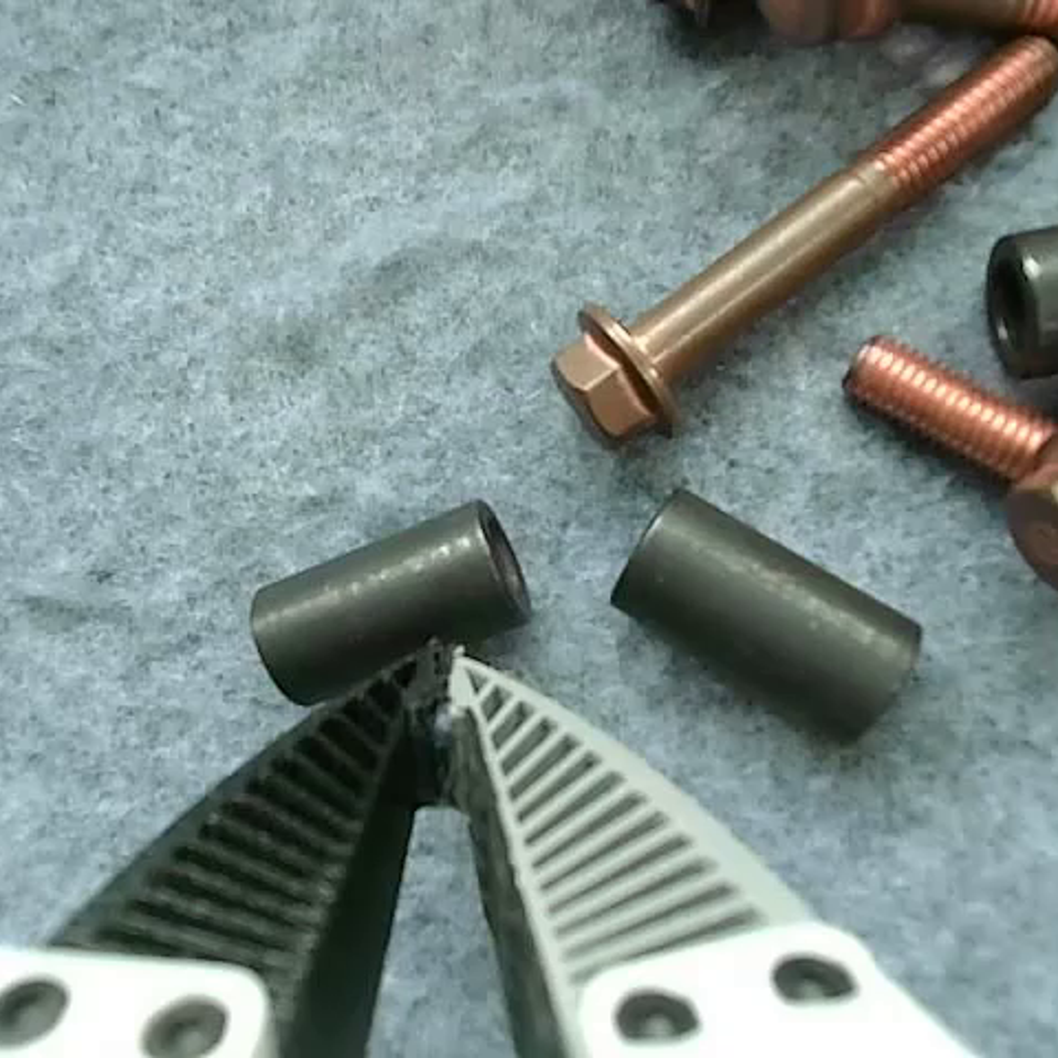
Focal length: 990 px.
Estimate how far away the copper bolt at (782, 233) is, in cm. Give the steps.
Real size ≈ 6.7 cm
Edges: (578, 411), (968, 73)
Size in pixels = √((968 − 578)² + (411 − 73)²) = 516 px
Depth = focal length × real size / size in pixels = 990 × 6.7 / 516 = 12.9 cm
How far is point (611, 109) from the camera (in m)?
0.144
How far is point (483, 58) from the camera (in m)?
0.149
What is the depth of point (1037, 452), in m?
0.120
